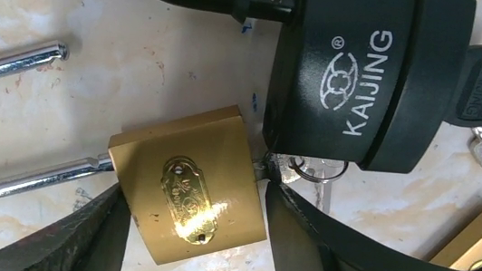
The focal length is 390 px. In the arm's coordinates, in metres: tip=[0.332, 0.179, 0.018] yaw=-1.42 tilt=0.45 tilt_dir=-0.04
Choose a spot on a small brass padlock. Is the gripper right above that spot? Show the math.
Small brass padlock: pixel (181, 158)
Where the gripper would land: (199, 187)
Gap right in the image: about -0.006 m
Gap up in the image: about 0.020 m
Image right, in the arm's axes = (cos(yaw), sin(yaw)) = (cos(-1.42), sin(-1.42)) = (0.150, -0.989)
Image up, in the arm's axes = (-sin(yaw), cos(yaw)) = (0.989, 0.150)
Move = gap right * image right + gap up * image up = -0.006 * (0.150, -0.989) + 0.020 * (0.989, 0.150) = (0.019, 0.009) m
Target = tip + move = (0.332, 0.179) + (0.019, 0.009) = (0.351, 0.188) m
Length of the move = sqrt(0.019^2 + 0.009^2) = 0.021 m
Lined up (within 0.02 m)? 0.021 >= 0.02, so no
